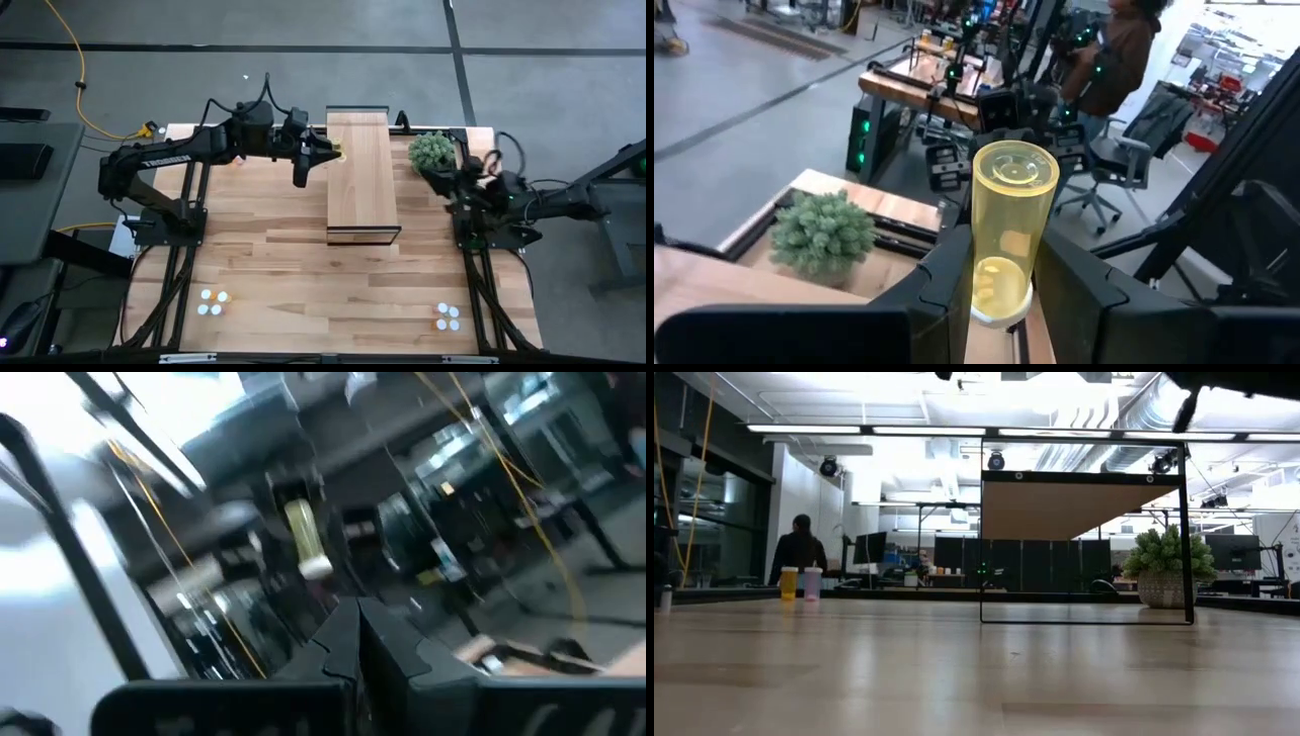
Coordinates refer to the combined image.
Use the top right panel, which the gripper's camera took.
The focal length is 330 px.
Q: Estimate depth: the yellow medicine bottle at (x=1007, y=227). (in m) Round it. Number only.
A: 0.09
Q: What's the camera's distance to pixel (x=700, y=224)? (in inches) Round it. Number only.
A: 60
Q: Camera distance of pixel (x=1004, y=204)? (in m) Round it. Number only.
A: 0.09
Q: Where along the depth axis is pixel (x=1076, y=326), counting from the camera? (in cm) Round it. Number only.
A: 7
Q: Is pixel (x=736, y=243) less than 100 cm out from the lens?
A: yep
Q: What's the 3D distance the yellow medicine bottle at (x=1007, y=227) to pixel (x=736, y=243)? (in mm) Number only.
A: 588
